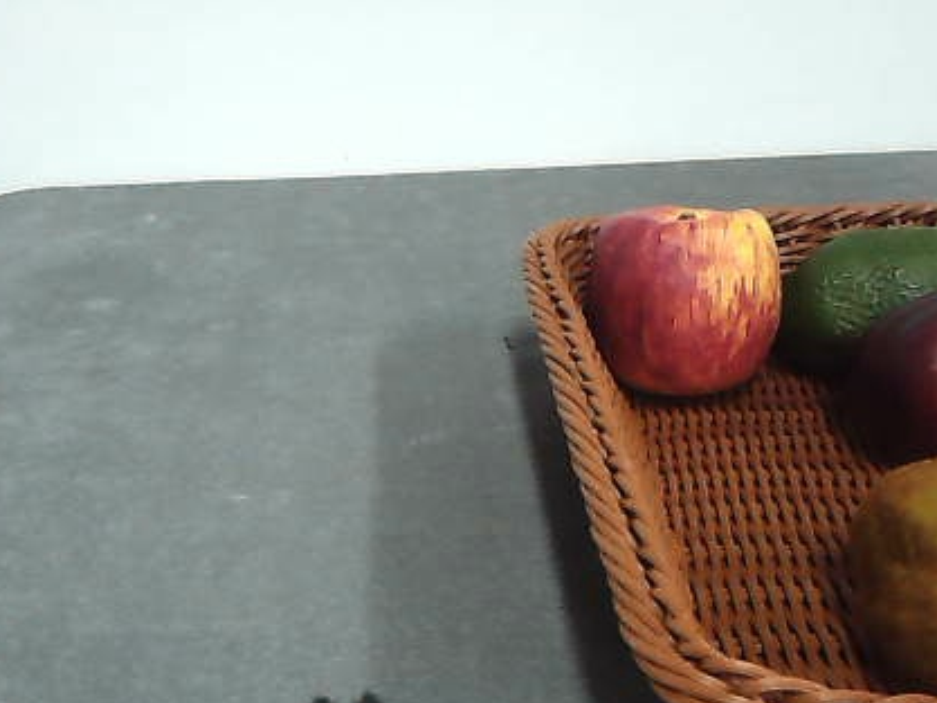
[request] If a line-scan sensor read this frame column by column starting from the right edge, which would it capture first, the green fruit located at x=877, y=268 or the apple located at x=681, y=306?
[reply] the green fruit
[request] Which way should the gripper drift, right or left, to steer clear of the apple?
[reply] left
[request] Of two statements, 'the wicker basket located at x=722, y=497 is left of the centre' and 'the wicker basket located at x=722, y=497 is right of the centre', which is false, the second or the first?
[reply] the first
